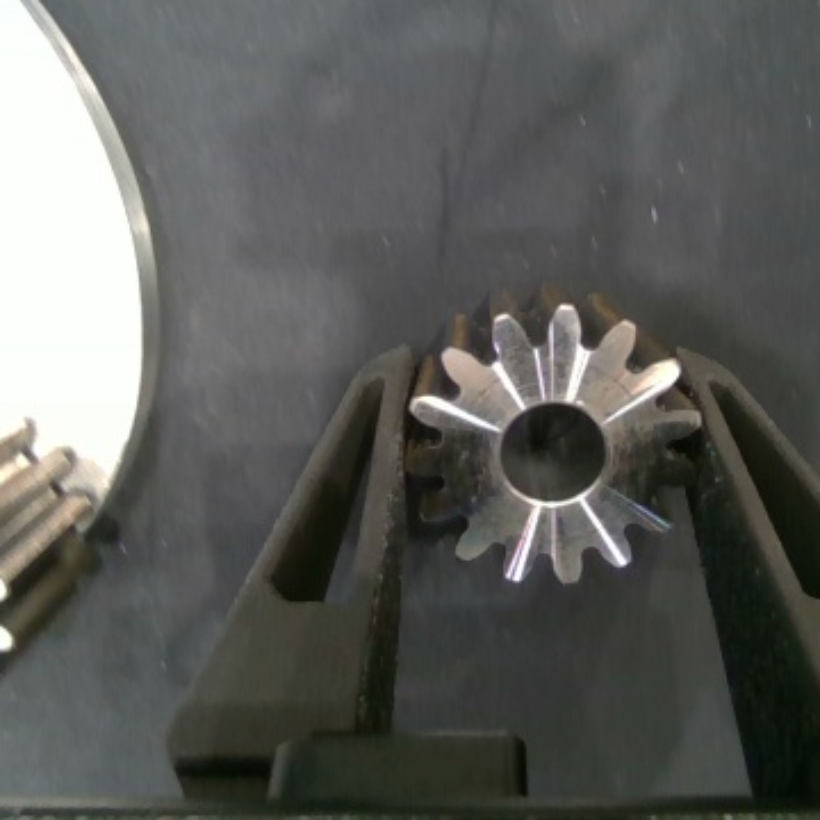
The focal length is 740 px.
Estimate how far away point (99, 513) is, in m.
0.130
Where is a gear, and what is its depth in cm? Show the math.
Location: (563, 470)
Edges: (439, 478), (661, 406)
Size in pixels = √((661 − 439)² + (478 − 406)²) = 233 px
True size ≈ 3.3 cm
Distance = focal length × true size / size in pixels = 740 × 3.3 / 233 = 10.5 cm
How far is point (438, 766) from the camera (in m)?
0.059
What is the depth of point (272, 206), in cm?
11.6
